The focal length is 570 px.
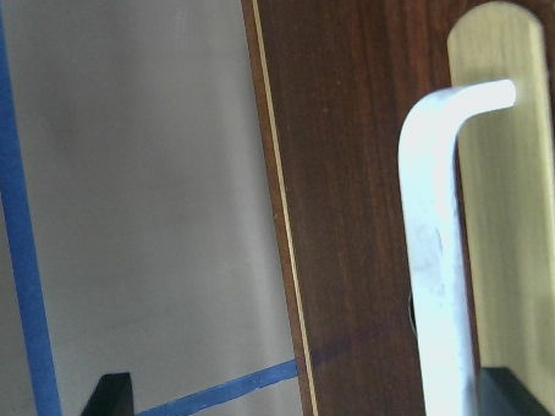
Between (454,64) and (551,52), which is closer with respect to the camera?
(551,52)

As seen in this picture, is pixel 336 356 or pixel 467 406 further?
pixel 336 356

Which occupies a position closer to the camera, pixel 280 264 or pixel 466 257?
pixel 466 257

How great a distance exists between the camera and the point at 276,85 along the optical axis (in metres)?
0.271

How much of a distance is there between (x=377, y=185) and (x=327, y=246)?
0.051 meters

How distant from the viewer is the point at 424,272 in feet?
0.497

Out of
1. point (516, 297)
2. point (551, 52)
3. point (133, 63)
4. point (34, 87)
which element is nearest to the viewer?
point (551, 52)

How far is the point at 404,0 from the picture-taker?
18.6 cm

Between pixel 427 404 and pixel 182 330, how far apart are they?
0.494ft

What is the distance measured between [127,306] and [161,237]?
0.117 feet

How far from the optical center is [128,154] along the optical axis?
10.30 inches

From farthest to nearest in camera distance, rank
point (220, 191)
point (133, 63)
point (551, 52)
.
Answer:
point (220, 191), point (133, 63), point (551, 52)

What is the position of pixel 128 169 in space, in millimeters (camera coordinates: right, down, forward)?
(-69, -18, 262)

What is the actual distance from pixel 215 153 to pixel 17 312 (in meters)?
0.116

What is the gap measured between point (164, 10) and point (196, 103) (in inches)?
1.83

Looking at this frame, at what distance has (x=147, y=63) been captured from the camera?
263mm

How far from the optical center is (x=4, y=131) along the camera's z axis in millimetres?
234

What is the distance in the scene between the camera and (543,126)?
148 mm

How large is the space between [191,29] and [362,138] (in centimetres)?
10.9

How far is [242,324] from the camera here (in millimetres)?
300

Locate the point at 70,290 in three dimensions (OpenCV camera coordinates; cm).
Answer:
(-9.3, 3.7, 25.3)

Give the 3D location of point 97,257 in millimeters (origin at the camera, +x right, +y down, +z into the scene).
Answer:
(-83, 23, 258)

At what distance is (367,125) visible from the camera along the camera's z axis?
218 mm
